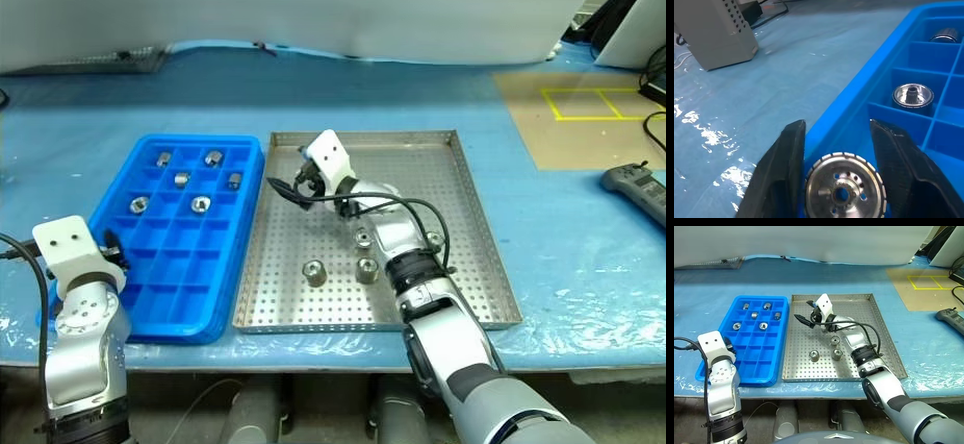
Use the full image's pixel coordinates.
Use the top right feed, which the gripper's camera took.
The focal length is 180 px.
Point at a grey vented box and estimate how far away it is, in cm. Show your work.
Position in the image: (714, 32)
Edge pixels: (681, 35), (753, 35)
Size in the image = 753 − 681 = 72 px
Actual size ≈ 14.2 cm
Distance from the camera = focal length × actual size ÷ size in the image = 180 × 14.2 ÷ 72 = 35.5 cm
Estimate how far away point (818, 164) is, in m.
0.089
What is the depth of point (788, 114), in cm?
22.0
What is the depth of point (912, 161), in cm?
6.3
